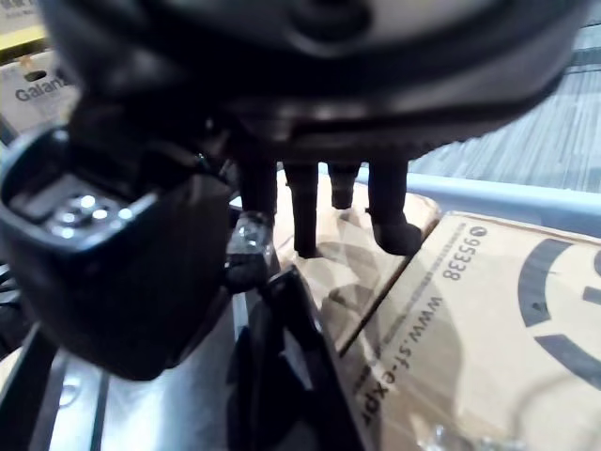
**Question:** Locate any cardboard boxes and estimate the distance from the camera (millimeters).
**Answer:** 488,319, 118mm

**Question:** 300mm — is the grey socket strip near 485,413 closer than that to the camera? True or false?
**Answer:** no grey socket strip visible

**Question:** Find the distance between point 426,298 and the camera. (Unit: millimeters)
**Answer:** approx. 129mm

